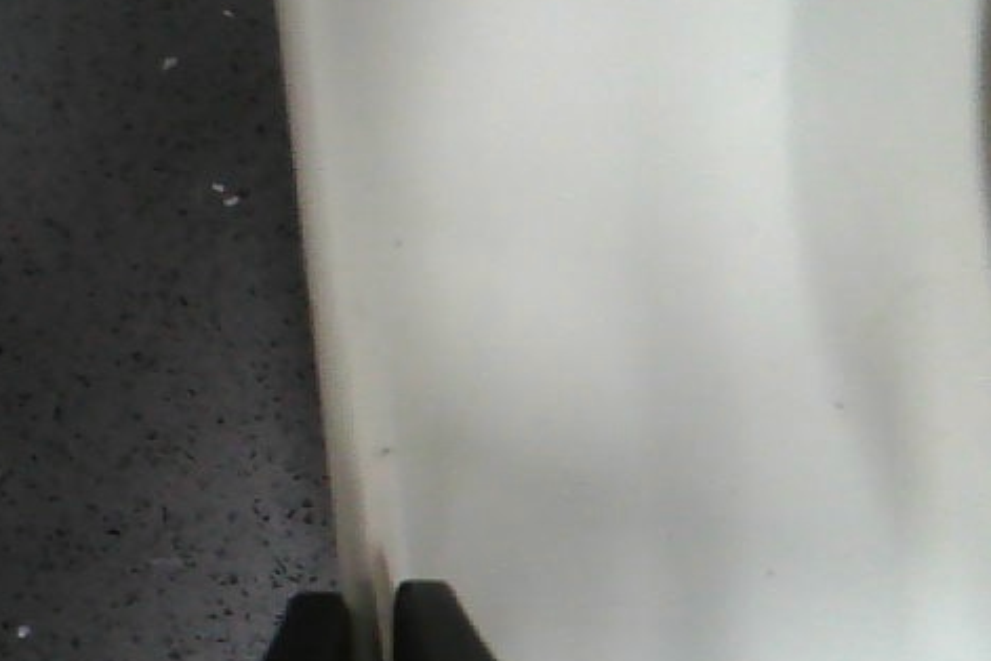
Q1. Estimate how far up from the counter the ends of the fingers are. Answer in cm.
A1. 12.6cm

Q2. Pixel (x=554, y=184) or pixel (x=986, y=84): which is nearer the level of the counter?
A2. Pixel (x=554, y=184)

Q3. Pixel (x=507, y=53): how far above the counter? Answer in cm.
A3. 9.9cm

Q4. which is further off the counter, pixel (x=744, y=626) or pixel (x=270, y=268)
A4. Pixel (x=744, y=626)

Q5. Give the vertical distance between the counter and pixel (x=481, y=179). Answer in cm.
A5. 9.5cm

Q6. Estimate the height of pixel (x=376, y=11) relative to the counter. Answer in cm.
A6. 9.9cm

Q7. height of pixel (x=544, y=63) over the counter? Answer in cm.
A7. 9.9cm

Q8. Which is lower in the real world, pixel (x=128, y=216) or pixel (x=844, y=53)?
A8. Pixel (x=128, y=216)

